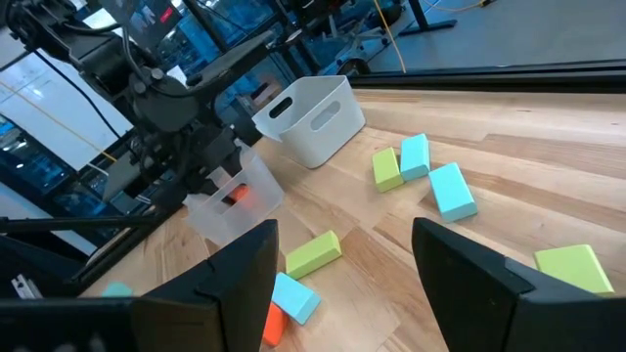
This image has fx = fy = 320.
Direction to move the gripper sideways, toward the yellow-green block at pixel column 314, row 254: left.
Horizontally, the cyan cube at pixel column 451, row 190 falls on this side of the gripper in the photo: right
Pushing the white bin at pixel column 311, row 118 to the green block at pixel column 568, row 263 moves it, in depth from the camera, closer
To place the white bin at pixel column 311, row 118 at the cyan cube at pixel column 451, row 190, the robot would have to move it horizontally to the right in the image.
